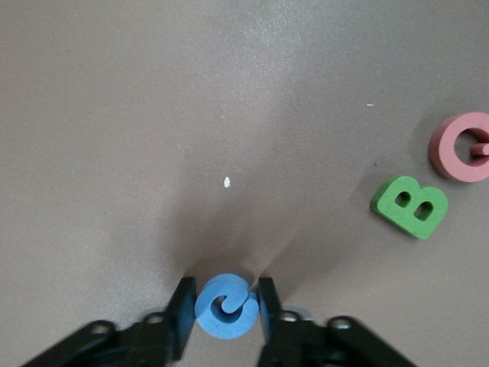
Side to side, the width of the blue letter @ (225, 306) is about 1.3 inches.
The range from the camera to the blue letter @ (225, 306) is 5.9 inches.
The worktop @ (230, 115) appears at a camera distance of 5.8 inches.
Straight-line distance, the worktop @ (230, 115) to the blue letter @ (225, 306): 3.8 inches.
